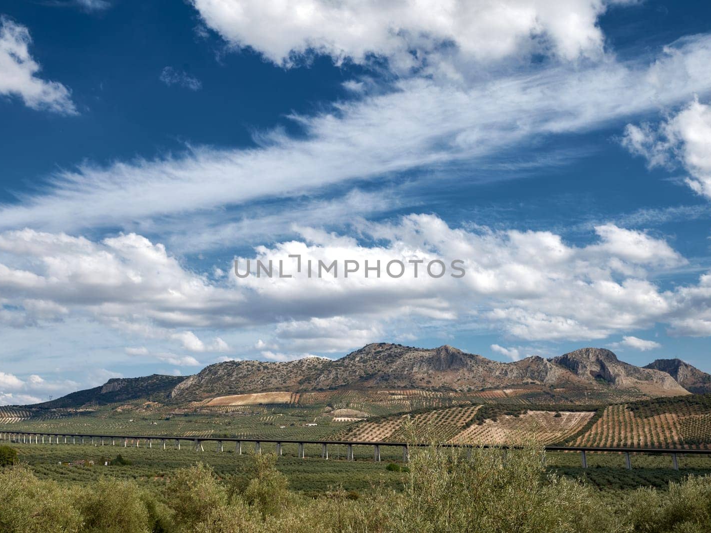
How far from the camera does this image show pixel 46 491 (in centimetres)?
3602

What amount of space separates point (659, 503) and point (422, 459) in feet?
83.0

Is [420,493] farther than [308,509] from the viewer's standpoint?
No

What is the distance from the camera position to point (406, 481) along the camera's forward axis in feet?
62.0

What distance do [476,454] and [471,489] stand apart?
56.1 inches

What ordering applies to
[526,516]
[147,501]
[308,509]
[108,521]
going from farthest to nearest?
[147,501], [108,521], [308,509], [526,516]

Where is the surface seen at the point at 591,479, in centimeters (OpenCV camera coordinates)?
(3174, 2882, 7209)

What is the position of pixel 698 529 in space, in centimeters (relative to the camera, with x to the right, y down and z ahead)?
(1850, 1425, 2896)

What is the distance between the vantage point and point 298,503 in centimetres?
4636

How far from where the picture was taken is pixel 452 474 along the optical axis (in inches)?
706

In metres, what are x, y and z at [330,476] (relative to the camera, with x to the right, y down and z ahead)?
(-3.77, 31.41, 78.96)

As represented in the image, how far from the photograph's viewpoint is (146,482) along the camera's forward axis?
7062 centimetres

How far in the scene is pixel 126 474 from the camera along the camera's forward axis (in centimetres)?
7933

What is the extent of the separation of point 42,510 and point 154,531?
15.0 meters

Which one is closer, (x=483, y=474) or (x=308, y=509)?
(x=483, y=474)

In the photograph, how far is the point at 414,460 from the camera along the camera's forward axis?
1756cm

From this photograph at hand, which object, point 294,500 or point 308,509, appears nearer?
point 308,509

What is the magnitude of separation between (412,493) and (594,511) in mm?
21096

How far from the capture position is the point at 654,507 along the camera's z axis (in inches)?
1312

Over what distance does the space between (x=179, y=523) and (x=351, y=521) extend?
18.9 m

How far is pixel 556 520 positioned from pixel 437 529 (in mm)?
4834

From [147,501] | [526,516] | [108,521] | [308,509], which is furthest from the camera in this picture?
[147,501]

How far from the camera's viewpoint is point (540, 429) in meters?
22.6
